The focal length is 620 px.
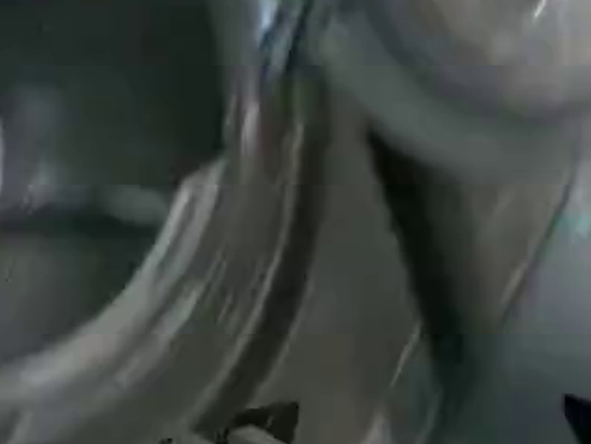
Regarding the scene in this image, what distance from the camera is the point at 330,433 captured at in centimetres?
58.8

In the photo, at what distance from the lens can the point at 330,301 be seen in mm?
606

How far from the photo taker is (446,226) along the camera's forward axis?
0.764m

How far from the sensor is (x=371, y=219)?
0.669 metres

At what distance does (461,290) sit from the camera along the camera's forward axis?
2.563 feet

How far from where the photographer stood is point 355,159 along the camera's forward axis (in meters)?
0.652

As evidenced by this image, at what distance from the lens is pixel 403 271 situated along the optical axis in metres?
0.717

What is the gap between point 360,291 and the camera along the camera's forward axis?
0.644 meters

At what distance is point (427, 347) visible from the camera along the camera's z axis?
73.6 centimetres
